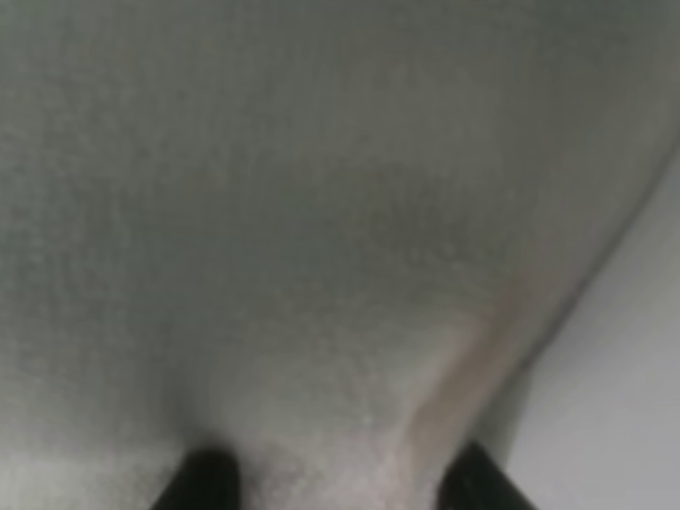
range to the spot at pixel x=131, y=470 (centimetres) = 11.9
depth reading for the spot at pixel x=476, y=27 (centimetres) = 10.6
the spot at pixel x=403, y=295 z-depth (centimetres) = 11.7
